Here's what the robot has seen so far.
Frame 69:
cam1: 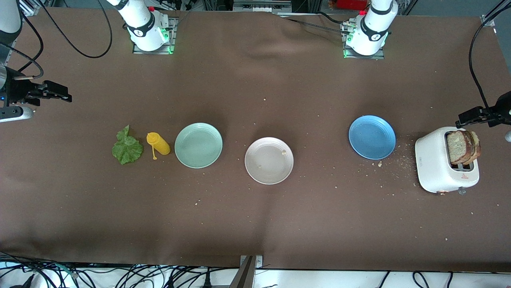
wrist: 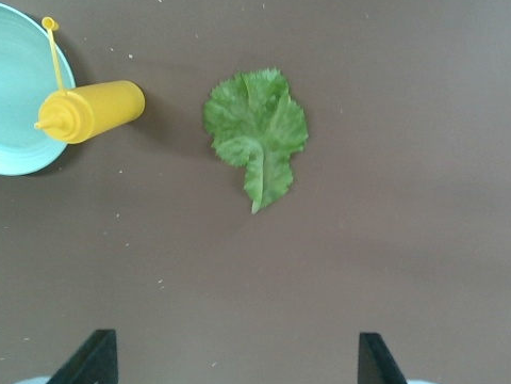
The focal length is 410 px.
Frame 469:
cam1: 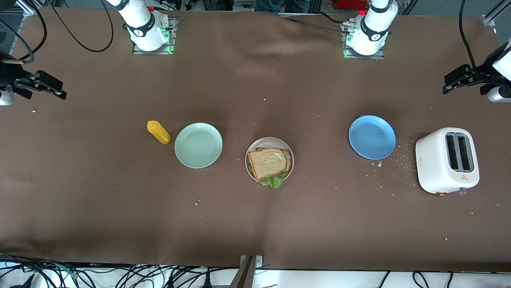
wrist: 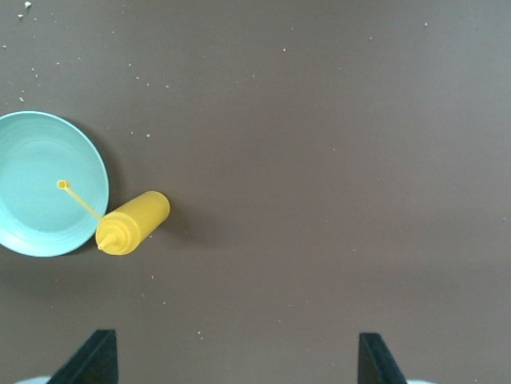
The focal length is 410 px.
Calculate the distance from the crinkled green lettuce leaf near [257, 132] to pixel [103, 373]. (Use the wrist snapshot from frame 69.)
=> ~37.4 centimeters.
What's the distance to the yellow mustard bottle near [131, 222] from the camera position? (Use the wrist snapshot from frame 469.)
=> ~44.4 centimeters.
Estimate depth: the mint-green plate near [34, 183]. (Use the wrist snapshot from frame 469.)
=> ~58.0 centimeters.
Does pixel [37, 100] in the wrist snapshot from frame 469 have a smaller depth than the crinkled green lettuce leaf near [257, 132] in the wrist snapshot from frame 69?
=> No.
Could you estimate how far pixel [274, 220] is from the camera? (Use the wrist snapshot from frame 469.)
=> ~57.6 centimeters.
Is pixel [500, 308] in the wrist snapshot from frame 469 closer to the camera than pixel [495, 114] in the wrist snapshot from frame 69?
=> No.
